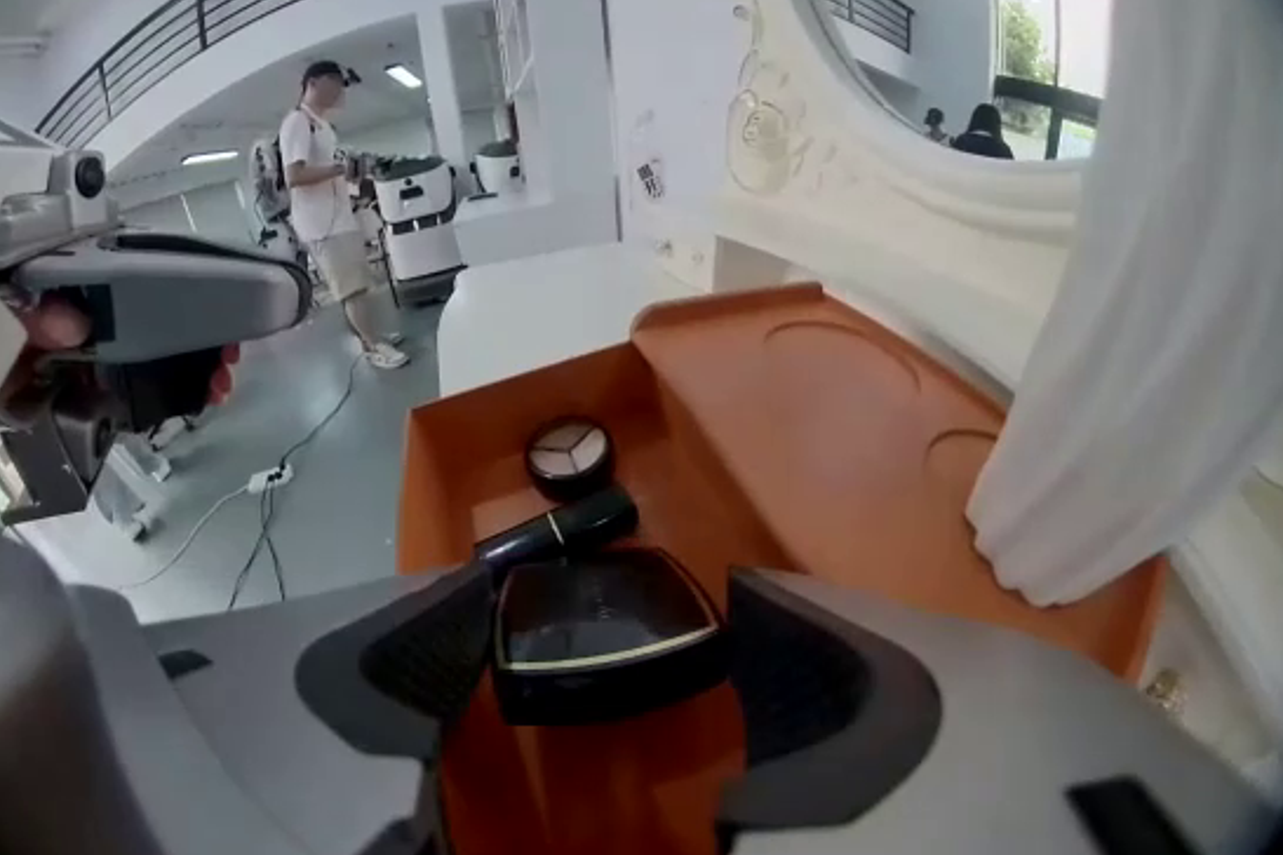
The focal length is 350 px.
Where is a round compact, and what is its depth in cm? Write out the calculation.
Position in the image: (569, 456)
Endpoints: (525, 458), (612, 458)
Apparent span = 612 − 525 = 87 px
Physical span ≈ 4.7 cm
Distance from the camera = focal length × physical span / apparent span = 350 × 4.7 / 87 = 18.9 cm
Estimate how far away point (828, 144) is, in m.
0.286
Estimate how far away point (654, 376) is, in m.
0.181
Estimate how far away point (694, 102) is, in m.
0.447
